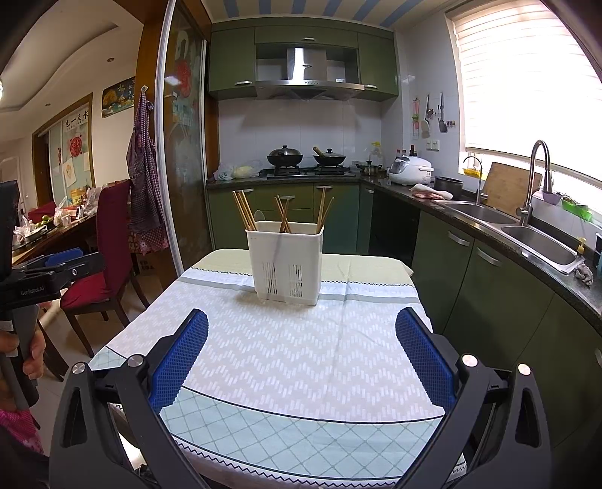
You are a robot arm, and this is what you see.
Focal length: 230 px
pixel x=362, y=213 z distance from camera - 6.2 feet
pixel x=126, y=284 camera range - 3.8 feet
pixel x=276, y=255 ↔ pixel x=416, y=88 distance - 7.0 feet
